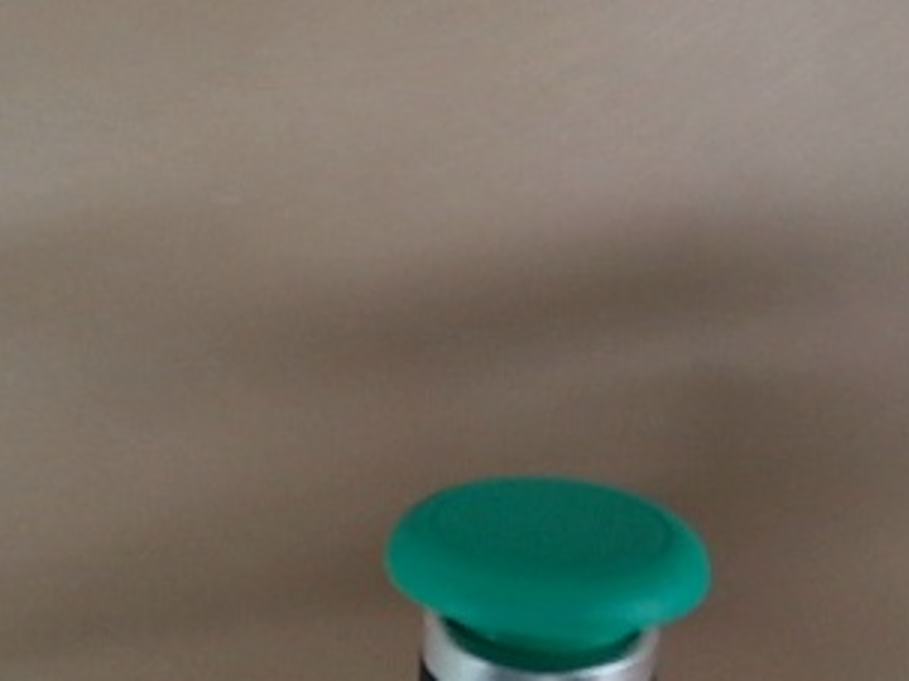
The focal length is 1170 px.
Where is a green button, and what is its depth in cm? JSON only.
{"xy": [547, 571], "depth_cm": 13.7}
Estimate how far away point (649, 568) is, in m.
0.139
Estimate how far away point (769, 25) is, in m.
0.334
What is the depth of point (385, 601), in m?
0.395
